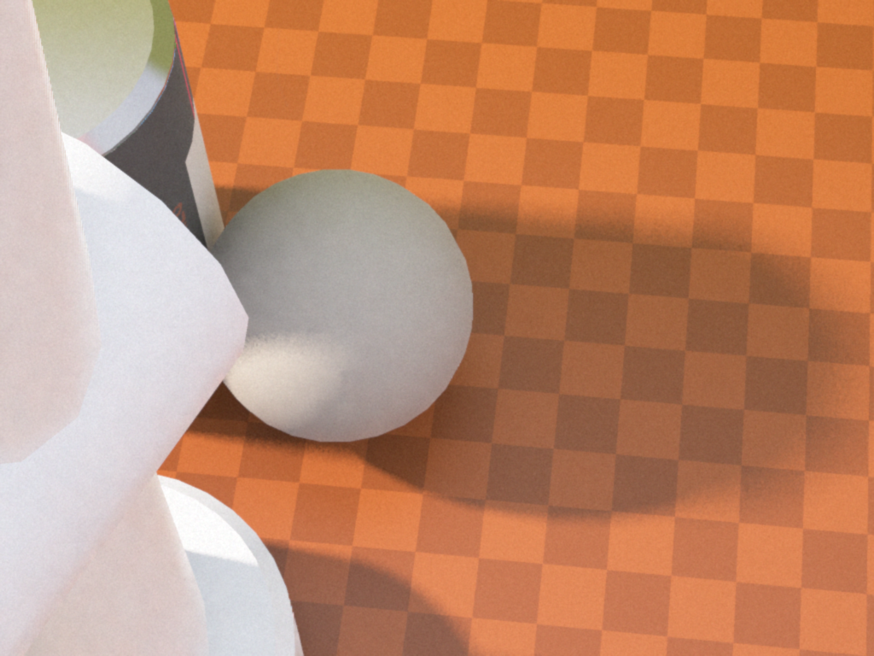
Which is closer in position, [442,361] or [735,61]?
[442,361]

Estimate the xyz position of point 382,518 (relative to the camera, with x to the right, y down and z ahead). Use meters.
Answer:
(-0.014, 0.047, 0.499)

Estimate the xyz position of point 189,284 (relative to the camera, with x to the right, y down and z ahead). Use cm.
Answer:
(-4.1, -0.7, 33.2)

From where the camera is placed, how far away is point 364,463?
506mm

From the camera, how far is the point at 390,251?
0.462 meters

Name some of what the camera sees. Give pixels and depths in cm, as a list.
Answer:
- ball (344, 304): 45.7 cm

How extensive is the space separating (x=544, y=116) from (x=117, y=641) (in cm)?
22.5

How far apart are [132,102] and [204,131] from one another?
12.9 cm

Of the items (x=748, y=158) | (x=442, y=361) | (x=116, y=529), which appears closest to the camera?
(x=116, y=529)

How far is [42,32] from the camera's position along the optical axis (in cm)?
43.8

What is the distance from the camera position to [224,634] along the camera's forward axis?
448 millimetres

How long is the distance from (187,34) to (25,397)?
29.3 centimetres

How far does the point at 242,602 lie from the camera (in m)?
0.451

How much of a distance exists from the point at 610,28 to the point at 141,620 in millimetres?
253

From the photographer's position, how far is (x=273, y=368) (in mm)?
464

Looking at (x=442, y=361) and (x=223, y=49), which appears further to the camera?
(x=223, y=49)

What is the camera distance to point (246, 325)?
1.149 ft

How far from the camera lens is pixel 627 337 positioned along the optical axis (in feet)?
1.710
